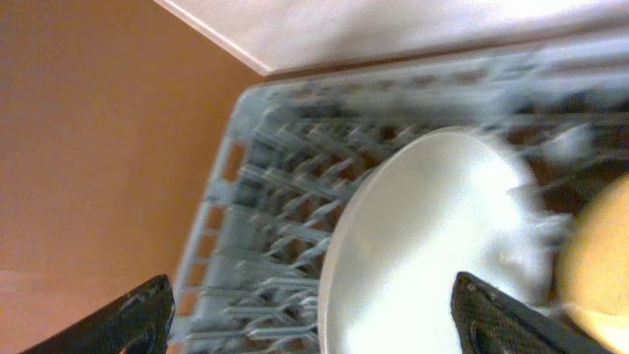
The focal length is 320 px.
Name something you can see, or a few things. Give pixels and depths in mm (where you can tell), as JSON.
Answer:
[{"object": "rack", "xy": [265, 197], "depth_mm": 444}, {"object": "bowl", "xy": [600, 265], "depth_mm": 163}, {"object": "pale plate", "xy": [423, 236]}]

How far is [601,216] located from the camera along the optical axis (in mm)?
176

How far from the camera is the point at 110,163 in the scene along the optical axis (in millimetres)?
443

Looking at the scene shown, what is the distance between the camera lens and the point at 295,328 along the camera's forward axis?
36.2cm

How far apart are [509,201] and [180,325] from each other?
1.353ft

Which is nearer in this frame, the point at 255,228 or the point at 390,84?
the point at 390,84

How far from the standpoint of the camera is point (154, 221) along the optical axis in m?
0.492

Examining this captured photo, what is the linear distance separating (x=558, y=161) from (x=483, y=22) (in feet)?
0.522

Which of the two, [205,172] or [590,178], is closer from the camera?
[590,178]

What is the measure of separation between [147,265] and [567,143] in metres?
0.543

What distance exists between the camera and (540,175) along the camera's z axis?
258 millimetres

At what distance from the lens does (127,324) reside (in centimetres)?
7.3

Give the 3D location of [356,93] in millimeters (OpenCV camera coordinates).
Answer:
(43, -88, 337)

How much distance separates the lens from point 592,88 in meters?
0.213

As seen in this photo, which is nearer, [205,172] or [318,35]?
[318,35]

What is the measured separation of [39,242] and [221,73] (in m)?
0.349

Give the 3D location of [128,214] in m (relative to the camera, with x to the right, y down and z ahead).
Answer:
(-0.274, 0.054, 0.465)

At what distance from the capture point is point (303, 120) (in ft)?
1.362
